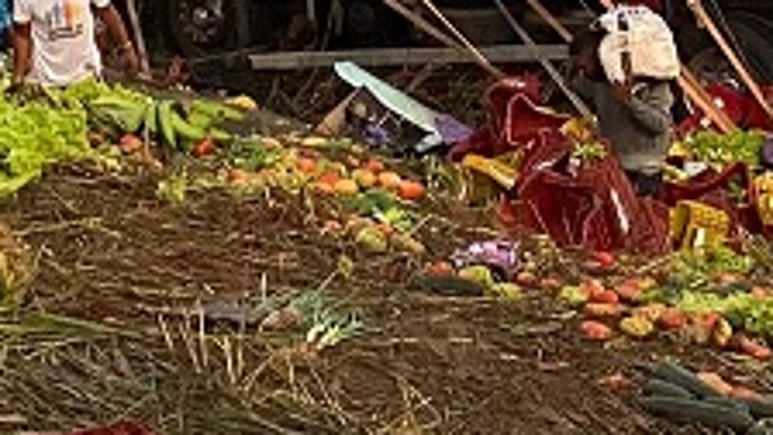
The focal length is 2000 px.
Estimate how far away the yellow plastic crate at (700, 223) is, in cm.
925.8
